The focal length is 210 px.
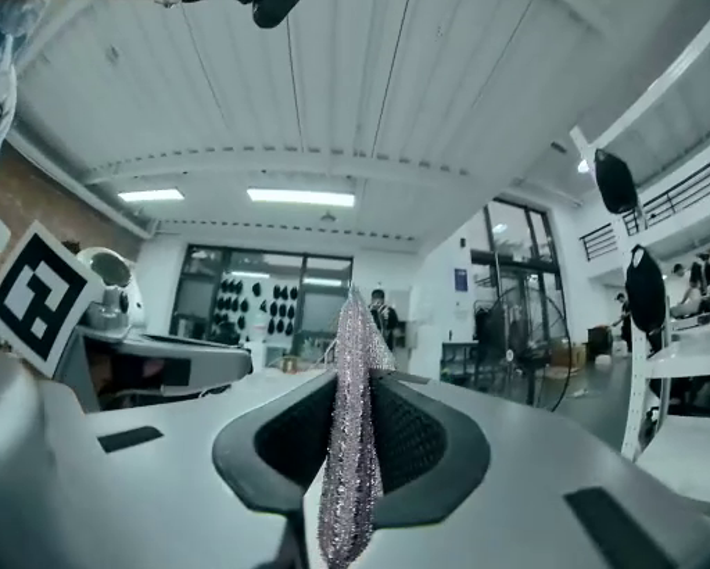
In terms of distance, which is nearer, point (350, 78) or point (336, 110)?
point (350, 78)

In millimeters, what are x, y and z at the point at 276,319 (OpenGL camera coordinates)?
(-1430, -659, -3694)

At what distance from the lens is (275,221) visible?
348.9 centimetres

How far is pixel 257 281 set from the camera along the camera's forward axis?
384.6 cm

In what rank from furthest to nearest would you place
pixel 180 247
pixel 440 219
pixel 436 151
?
pixel 180 247
pixel 440 219
pixel 436 151

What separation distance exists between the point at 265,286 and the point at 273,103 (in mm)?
3115

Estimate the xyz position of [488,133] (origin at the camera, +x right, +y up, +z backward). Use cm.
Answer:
(125.9, 138.8, -146.7)

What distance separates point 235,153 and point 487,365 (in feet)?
16.41

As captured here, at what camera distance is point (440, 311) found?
12.138 ft

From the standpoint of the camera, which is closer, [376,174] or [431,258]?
[376,174]

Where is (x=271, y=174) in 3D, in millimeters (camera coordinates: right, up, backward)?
(-1050, 1357, -2287)

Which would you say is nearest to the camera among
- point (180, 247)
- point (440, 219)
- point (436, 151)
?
point (436, 151)

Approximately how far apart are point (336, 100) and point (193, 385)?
2.00 m

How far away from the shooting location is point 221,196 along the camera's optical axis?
2.75m

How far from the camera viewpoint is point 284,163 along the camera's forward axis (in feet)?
6.15

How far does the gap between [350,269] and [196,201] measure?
119.53 inches

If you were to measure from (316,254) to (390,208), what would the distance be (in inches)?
70.40

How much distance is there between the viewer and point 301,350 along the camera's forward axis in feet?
11.81

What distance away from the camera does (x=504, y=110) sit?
1.19 metres

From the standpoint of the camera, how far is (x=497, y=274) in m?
4.32

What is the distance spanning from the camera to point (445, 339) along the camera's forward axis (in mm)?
3556

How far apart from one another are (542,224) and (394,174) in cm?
631.7

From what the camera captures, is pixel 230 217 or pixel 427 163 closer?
pixel 427 163
